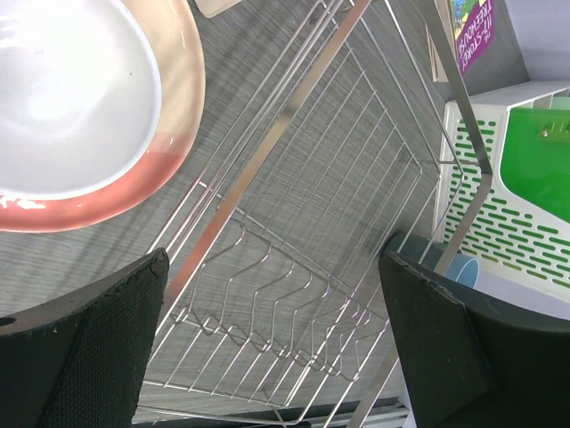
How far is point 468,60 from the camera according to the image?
473mm

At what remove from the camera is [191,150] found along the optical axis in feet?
0.96

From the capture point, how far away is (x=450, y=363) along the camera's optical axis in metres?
0.09

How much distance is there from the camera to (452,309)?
0.09 meters

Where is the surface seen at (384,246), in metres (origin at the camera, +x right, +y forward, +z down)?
(0.147, 0.524, 0.046)

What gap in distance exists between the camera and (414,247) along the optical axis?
1.603 feet

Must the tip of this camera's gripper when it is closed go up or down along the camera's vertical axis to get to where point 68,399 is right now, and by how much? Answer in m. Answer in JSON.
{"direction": "down", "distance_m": 0.023}

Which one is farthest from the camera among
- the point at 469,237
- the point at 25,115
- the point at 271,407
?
the point at 469,237

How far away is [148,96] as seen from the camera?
0.20m

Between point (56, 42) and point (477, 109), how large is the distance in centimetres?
49.8

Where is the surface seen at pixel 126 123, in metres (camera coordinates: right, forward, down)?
(-0.096, 0.211, -0.056)

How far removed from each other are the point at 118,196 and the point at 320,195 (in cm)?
22.2

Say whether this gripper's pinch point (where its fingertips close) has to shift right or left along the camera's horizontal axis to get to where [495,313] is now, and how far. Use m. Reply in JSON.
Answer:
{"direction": "right", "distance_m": 0.052}

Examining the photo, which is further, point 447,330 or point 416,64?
point 416,64

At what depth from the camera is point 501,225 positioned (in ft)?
1.68

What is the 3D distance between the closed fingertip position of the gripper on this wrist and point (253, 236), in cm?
21.4

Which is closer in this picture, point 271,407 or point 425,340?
point 425,340

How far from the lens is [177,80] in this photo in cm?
26.2

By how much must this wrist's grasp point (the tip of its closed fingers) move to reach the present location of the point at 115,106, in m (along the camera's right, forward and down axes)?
(-0.104, 0.068, -0.087)

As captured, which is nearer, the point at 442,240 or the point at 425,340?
the point at 425,340

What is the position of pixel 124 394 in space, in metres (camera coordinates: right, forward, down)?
(-0.049, 0.106, 0.054)

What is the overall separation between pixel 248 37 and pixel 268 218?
17.1cm

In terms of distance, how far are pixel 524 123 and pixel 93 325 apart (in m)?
0.59

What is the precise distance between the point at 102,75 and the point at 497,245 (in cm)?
55.2

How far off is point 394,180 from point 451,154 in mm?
125

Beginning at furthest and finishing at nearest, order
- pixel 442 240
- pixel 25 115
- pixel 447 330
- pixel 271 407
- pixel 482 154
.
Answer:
pixel 442 240 → pixel 271 407 → pixel 482 154 → pixel 25 115 → pixel 447 330

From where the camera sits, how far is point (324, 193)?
410 millimetres
